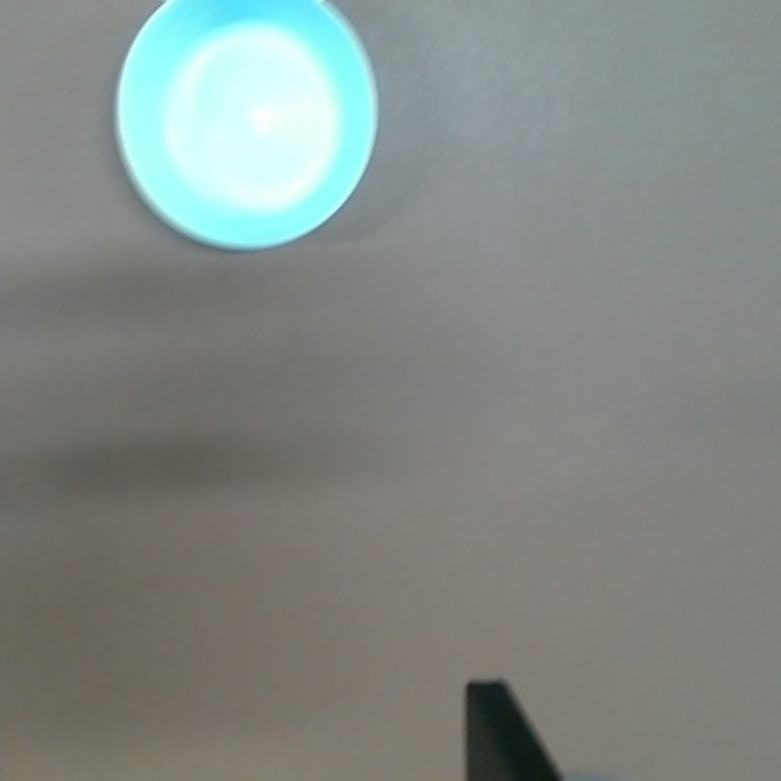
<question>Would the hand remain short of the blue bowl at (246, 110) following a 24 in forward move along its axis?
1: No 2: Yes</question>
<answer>1: No</answer>
